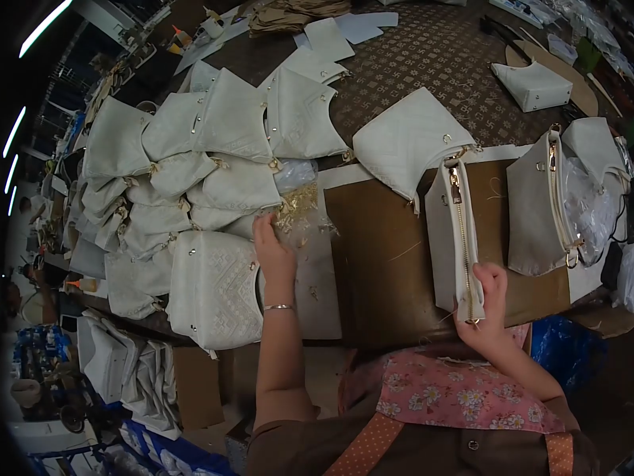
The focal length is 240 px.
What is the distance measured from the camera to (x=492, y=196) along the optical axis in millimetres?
366

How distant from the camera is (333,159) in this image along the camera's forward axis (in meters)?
0.504

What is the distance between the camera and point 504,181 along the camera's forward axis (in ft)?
1.156

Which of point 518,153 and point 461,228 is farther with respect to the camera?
point 518,153

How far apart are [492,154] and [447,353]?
0.396 meters

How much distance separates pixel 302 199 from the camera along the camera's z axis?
1.618ft

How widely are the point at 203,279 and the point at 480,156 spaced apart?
571 mm

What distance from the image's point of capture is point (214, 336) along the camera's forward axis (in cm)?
35.5

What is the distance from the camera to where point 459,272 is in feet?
0.850

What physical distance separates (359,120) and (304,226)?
273 millimetres

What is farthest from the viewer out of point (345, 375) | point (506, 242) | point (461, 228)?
point (345, 375)

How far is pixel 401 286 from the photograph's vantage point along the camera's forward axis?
394 mm

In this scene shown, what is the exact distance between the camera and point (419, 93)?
1.278 ft

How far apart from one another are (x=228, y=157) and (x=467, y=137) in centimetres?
46.2

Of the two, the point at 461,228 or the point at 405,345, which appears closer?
the point at 461,228

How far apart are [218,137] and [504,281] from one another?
47.4 centimetres

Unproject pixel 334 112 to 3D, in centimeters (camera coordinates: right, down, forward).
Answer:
(3.9, -30.5, 53.6)

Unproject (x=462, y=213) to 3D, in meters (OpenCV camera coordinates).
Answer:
(0.187, -0.033, 0.273)

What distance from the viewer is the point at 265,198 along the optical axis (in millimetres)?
462

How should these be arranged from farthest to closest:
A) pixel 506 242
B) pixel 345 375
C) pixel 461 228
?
pixel 345 375 → pixel 506 242 → pixel 461 228

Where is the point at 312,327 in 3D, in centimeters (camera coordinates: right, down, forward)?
(-1.1, 16.8, 44.0)

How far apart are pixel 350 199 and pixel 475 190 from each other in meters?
0.249
